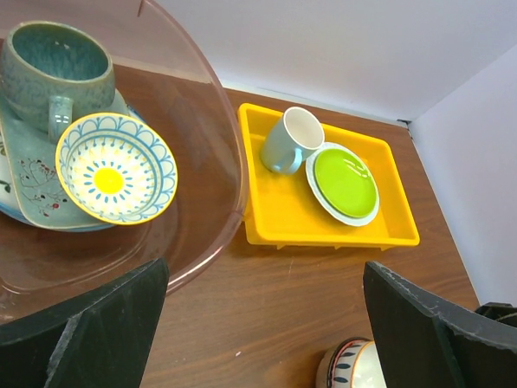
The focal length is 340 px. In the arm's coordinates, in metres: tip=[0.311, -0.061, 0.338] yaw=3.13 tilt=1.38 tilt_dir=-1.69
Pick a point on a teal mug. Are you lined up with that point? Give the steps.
Teal mug: pixel (74, 60)
Where the gripper would land if it went straight down: (135, 349)
Offset right in the image ≈ -0.146 m
Offset up in the image ≈ 0.299 m
Image right, in the arm's axes = (cos(yaw), sin(yaw)) = (cos(3.13), sin(3.13)) = (-1.000, 0.012)
Image up, in the arm's axes = (-sin(yaw), cos(yaw)) = (-0.012, -1.000)
Move = offset right · image right + offset up · image up = -0.146 · (-1.000, 0.012) + 0.299 · (-0.012, -1.000) = (0.142, -0.301) m
New position = tip + move = (0.311, -0.061) + (0.142, -0.301) = (0.453, -0.362) m
Distance to move = √(0.142² + (-0.301)²) = 0.333 m
Lined up (within 0.02 m)? 0.333 ≥ 0.02, so no
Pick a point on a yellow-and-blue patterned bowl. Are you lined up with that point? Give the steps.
Yellow-and-blue patterned bowl: pixel (116, 168)
Where the gripper would land if it went straight down: (135, 349)
Offset right in the image ≈ -0.071 m
Offset up in the image ≈ 0.183 m
Image right, in the arm's axes = (cos(yaw), sin(yaw)) = (cos(3.13), sin(3.13)) = (-1.000, 0.012)
Image up, in the arm's axes = (-sin(yaw), cos(yaw)) = (-0.012, -1.000)
Move = offset right · image right + offset up · image up = -0.071 · (-1.000, 0.012) + 0.183 · (-0.012, -1.000) = (0.069, -0.184) m
New position = tip + move = (0.311, -0.061) + (0.069, -0.184) = (0.380, -0.245) m
Distance to move = √(0.069² + (-0.184)²) = 0.197 m
Lined up (within 0.02 m)? 0.197 ≥ 0.02, so no
